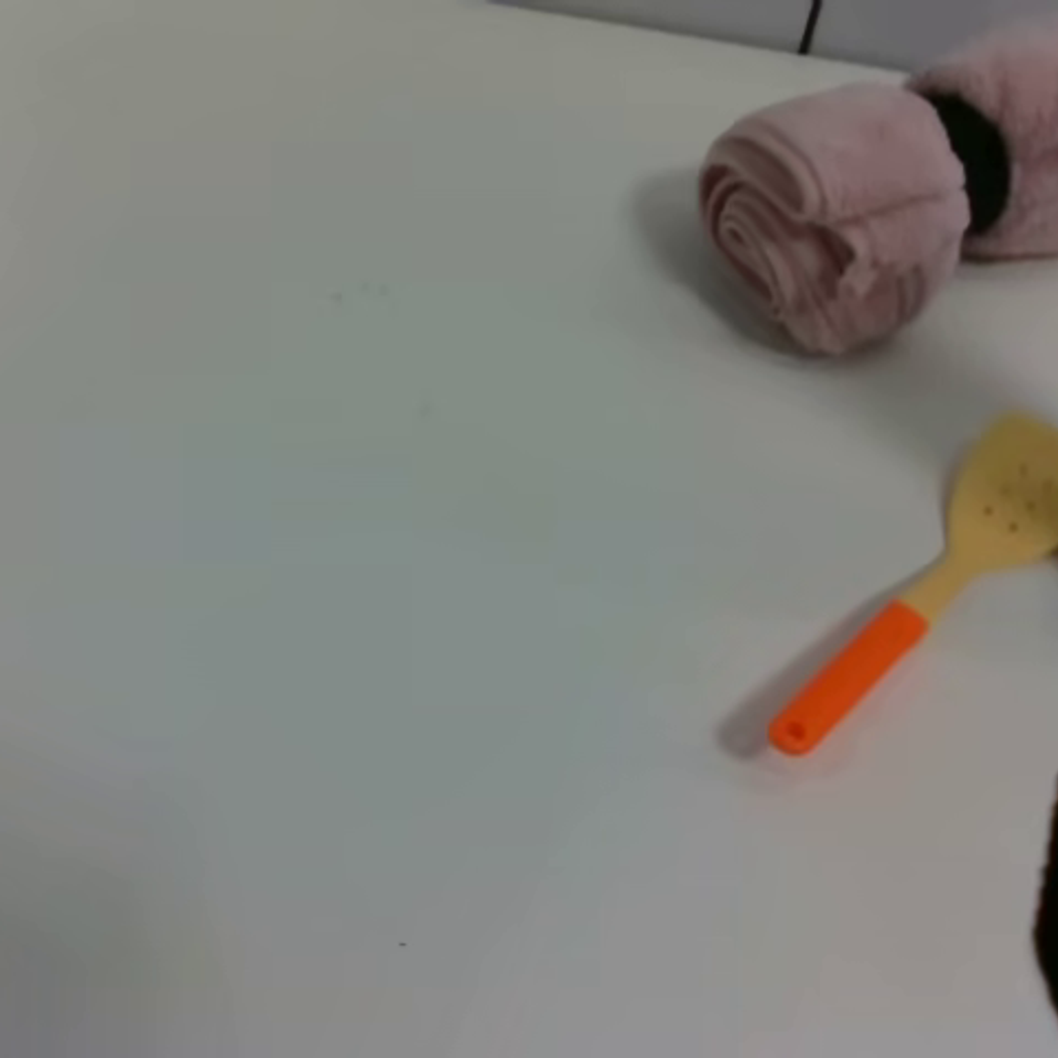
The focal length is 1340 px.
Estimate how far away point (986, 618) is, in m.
0.437
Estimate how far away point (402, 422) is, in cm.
47.9
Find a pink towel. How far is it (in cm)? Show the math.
Location: (836, 208)
Opposite edges: (791, 102), (892, 329)
Apparent span = sqrt((892 - 791)^2 + (329 - 102)^2) = 248 px
True span: about 8.8 cm
Distance = focal length * true span / apparent span = 1340 * 8.8 / 248 = 47.5 cm
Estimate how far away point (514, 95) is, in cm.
60.5
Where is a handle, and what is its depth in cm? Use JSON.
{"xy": [832, 695], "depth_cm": 40.1}
